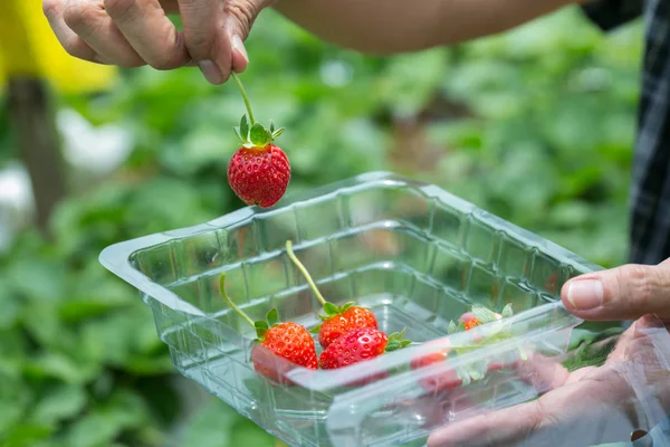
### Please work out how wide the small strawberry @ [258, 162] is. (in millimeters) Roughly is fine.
~25 mm

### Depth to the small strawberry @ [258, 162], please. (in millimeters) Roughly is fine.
~613 mm

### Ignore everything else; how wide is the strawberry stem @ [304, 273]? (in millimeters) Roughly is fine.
~2 mm

